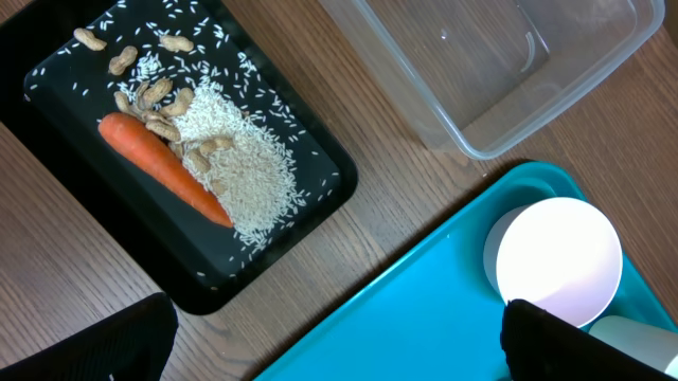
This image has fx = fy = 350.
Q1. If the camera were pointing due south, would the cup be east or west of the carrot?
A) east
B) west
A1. B

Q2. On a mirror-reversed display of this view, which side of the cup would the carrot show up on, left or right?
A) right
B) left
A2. A

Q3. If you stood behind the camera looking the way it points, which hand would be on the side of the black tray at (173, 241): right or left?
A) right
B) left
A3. B

